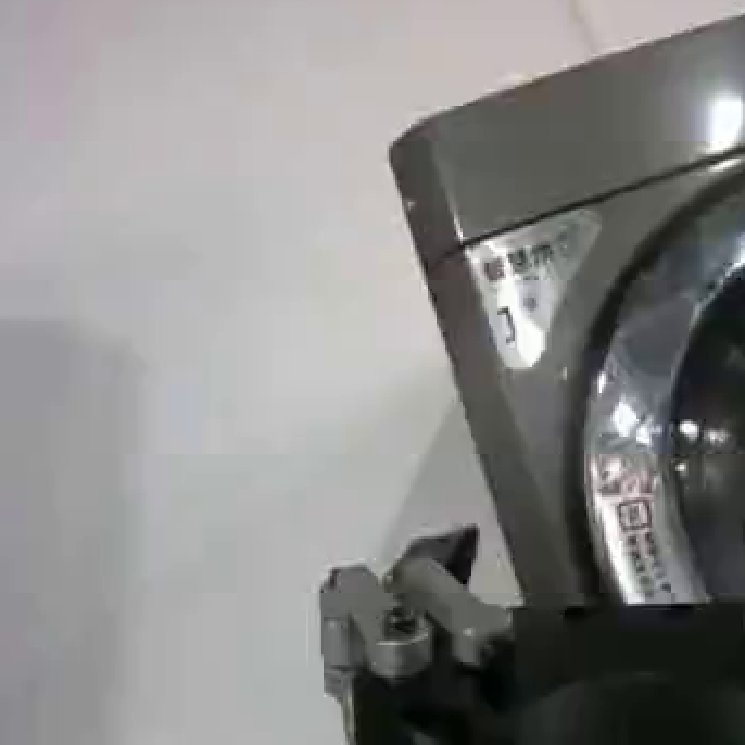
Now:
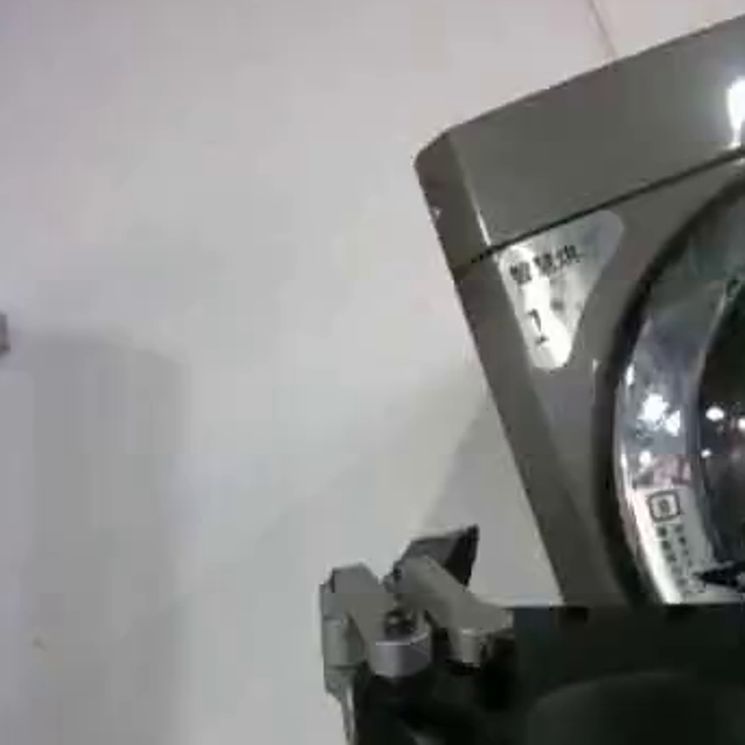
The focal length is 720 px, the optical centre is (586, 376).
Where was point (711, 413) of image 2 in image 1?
[684, 421]
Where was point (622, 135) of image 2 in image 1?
[603, 134]
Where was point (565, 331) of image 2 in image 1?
[537, 330]
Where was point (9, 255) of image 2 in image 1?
out of view
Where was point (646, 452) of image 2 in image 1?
[616, 460]
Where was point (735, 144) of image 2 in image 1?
[718, 147]
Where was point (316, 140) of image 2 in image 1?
[292, 133]
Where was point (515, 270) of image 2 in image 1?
[488, 266]
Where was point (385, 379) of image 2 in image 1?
[353, 379]
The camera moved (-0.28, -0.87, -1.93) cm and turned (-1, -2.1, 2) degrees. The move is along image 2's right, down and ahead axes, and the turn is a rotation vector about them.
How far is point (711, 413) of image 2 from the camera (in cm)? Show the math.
In image 1: (684, 421)
Lens distortion: small
Without the rotation = (684, 421) rotated by (1, 2.1, -2) degrees = (712, 405)
Shift in y = 405 - 413 = -8 px, too small to triangulate
Depth ≈ 62.5 cm
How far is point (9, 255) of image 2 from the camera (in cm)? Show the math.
In image 1: out of view, so can't triangulate
Depth ≈ 154.0 cm
